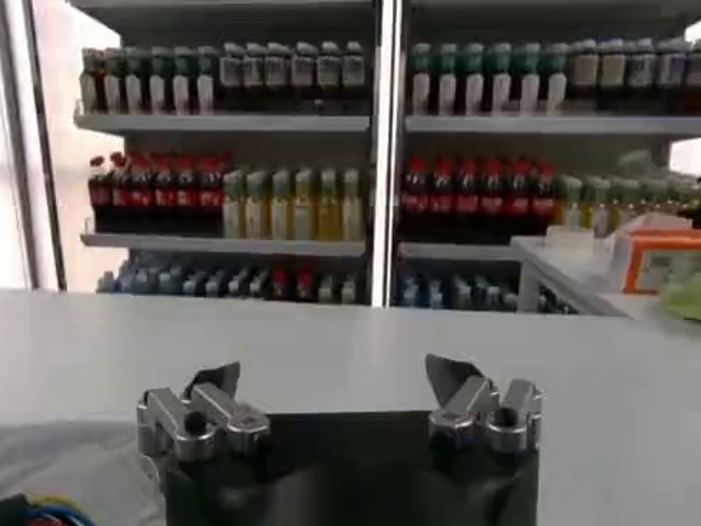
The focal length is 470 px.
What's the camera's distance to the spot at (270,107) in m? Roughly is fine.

1.4

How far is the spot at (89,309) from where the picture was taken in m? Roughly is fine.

0.6

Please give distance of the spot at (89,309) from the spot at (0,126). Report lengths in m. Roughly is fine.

1.9

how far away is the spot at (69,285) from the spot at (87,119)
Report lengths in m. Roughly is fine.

1.1

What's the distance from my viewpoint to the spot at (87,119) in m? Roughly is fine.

1.4

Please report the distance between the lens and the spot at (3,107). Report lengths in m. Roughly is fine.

2.0

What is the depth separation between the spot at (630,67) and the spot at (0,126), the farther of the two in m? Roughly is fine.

0.7

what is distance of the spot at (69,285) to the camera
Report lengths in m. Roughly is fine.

2.1

